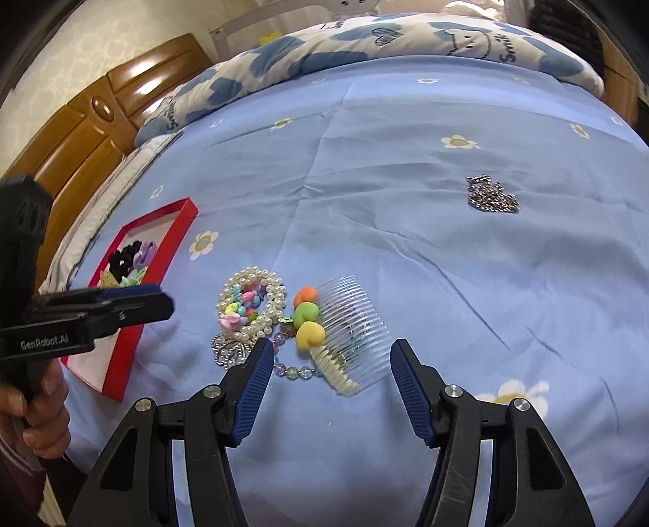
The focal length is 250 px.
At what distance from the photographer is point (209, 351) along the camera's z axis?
0.586 feet

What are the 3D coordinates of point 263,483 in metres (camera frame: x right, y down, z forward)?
(-0.040, 0.123, 0.108)

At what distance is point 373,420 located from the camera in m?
0.122

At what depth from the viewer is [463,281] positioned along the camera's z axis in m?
0.154

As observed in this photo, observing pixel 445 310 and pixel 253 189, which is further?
pixel 253 189

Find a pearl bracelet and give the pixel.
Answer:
(252, 304)

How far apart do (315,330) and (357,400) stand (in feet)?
0.161

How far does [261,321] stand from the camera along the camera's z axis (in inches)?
6.74

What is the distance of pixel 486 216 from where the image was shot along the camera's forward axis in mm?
179

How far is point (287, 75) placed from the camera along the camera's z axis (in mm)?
629

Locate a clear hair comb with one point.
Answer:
(353, 328)

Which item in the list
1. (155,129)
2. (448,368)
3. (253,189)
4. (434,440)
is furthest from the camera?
(155,129)

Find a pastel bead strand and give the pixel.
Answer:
(292, 371)

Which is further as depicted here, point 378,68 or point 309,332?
point 378,68

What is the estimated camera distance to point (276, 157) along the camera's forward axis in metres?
0.330

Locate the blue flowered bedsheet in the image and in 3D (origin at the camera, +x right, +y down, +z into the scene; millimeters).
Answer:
(405, 202), at (69, -69, 214)

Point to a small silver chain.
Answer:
(492, 197)

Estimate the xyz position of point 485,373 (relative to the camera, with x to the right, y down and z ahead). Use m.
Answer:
(0.089, 0.055, 0.116)

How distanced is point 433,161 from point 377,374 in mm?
225

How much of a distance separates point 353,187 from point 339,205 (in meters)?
0.028

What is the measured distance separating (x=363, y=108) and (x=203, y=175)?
311 millimetres

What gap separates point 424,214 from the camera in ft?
0.656

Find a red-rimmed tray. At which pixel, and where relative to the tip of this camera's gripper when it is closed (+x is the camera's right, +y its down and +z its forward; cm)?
[175, 243], offset (-20.1, -8.2, 14.5)
